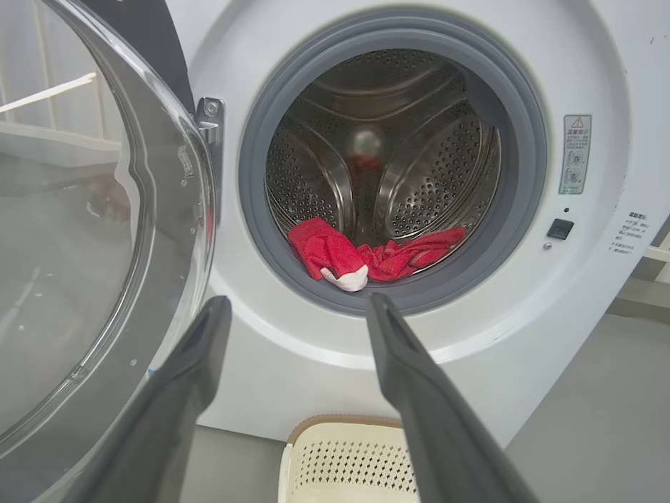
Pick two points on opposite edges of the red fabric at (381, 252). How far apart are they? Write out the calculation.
Physical size ≈ 21.7 cm
Endpoints: (294, 247), (443, 256)
Apparent size = √((443 − 294)² + (256 − 247)²) = 149 px
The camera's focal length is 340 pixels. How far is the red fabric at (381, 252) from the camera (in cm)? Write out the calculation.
Depth = focal length × physical size / apparent size = 340 × 21.7 / 149 = 49.5 cm
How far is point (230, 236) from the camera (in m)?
0.443
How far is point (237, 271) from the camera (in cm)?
46.5
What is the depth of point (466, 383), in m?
0.481
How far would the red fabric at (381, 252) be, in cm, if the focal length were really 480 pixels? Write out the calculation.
Depth = focal length × physical size / apparent size = 480 × 21.7 / 149 = 69.9 cm
